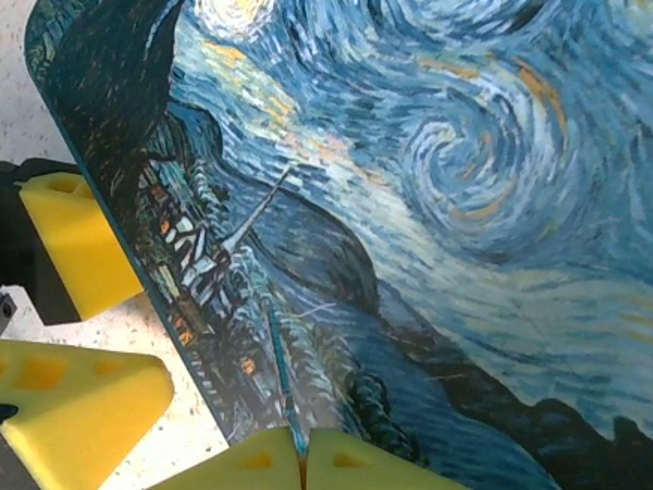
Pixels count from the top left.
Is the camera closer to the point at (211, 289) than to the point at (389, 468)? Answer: No
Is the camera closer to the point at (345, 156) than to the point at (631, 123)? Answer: No
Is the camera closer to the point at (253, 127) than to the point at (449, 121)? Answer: No
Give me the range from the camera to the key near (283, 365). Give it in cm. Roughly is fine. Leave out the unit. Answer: 11
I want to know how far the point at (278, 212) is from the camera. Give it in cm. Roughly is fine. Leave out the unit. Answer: 11
